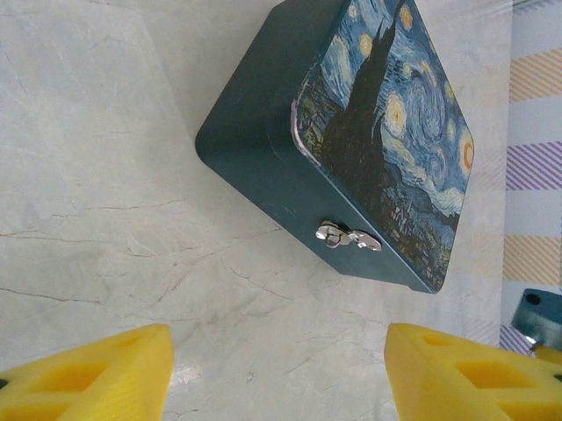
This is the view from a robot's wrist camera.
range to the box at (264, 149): 143 millimeters
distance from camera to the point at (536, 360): 69 millimeters
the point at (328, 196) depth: 156 millimeters
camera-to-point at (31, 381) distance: 63 millimeters
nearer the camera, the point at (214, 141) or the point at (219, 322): the point at (214, 141)
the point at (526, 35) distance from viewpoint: 672 millimeters
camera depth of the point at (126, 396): 67 millimeters
